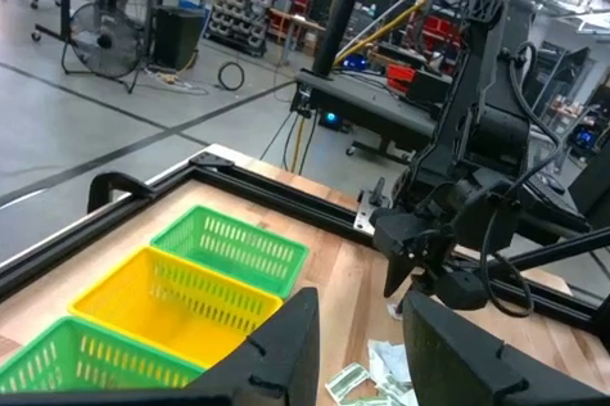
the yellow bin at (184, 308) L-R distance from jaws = left by 16.1 cm
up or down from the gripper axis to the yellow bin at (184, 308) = down
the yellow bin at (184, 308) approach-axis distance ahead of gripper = 28.3 cm
